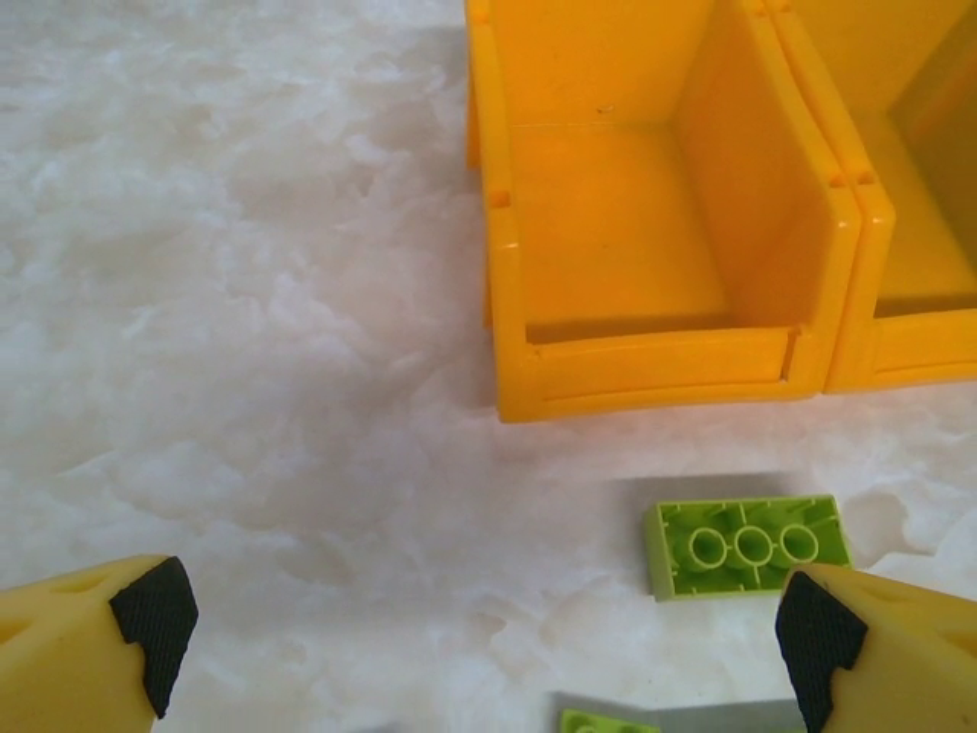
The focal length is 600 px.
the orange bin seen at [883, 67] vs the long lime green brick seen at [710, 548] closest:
The long lime green brick.
